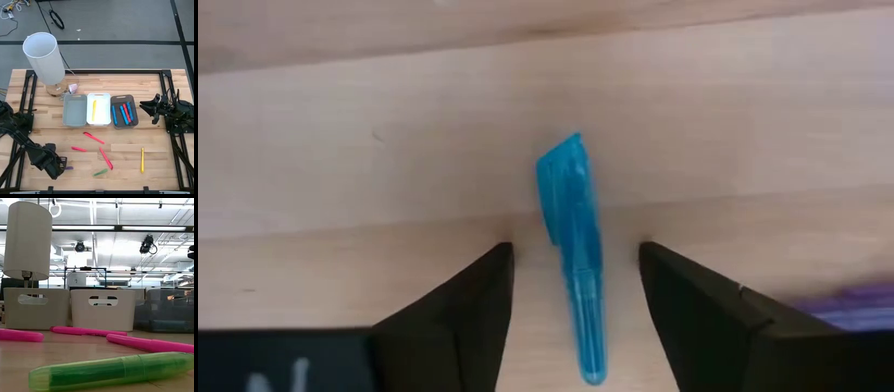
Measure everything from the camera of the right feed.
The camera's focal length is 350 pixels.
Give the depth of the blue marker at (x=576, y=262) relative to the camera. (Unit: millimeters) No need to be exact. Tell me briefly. Around 101 millimetres.
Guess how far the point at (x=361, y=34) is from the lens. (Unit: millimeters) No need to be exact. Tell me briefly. I'd estimate 87 millimetres.
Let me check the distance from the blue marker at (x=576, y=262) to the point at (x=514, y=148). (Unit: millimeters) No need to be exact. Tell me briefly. Approximately 37 millimetres.
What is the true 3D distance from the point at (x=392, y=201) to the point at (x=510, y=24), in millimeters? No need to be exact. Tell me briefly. Roughly 61 millimetres.
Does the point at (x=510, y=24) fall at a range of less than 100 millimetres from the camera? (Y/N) Y.
